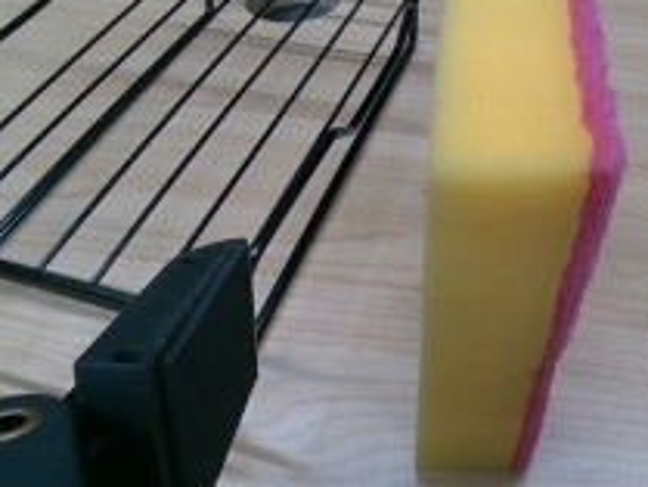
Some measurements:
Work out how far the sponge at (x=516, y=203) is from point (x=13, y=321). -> 18.4cm
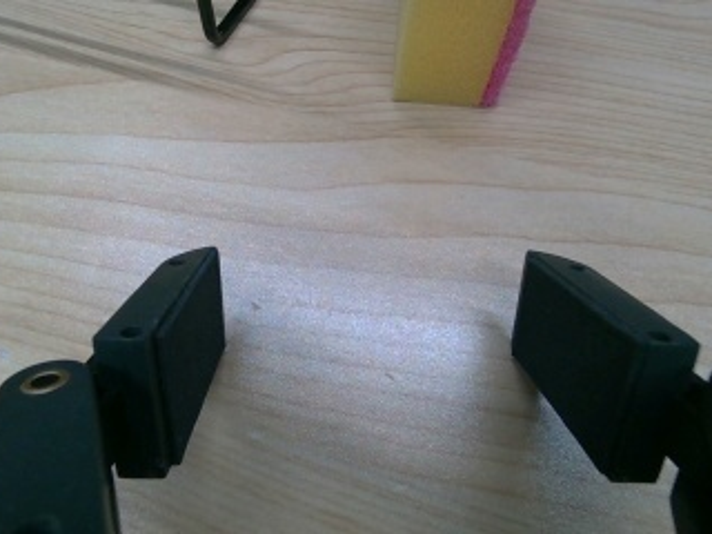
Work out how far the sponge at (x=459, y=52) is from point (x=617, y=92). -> 5.8cm
